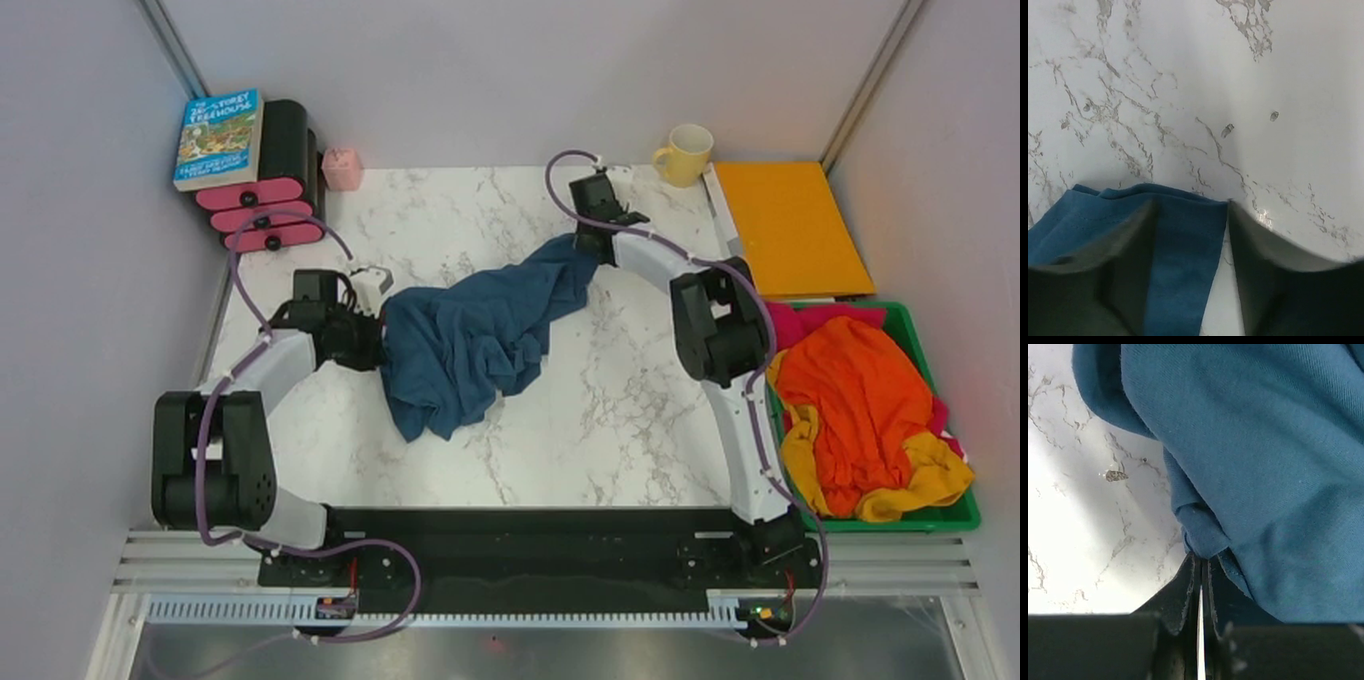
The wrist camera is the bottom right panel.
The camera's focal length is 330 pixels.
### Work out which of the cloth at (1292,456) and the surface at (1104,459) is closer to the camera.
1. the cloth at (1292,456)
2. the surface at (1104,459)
1

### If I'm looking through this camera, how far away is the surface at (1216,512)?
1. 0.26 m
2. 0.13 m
2

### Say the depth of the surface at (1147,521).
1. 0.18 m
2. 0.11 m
1

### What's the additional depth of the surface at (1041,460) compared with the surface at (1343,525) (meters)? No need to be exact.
0.03 m

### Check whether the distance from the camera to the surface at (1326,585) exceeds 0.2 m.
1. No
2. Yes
1

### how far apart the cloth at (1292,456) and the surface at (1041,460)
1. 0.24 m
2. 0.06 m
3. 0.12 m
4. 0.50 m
3

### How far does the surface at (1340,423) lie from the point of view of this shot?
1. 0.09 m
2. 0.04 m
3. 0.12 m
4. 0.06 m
3

